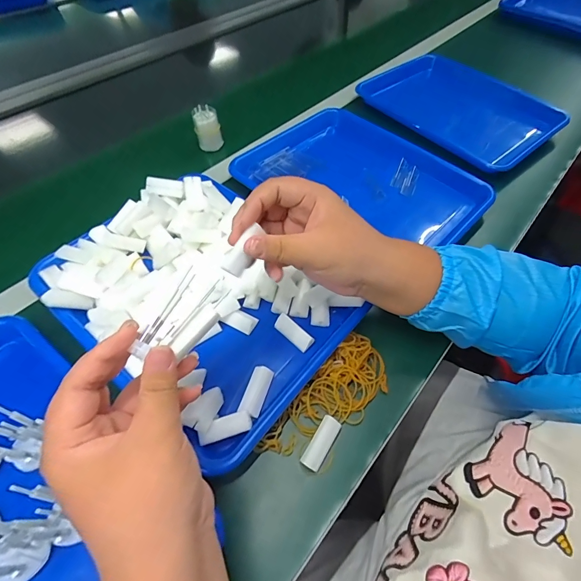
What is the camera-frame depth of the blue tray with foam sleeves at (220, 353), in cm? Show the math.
Edges: (30, 271), (359, 323)
Real size across the line of sight ≈ 37.5 cm
Size in the image = √((359 − 30)² + (323 − 271)²) = 333 px
Focal length ≈ 360 px
Distance = focal length × real size / size in the image = 360 × 37.5 / 333 = 40.5 cm
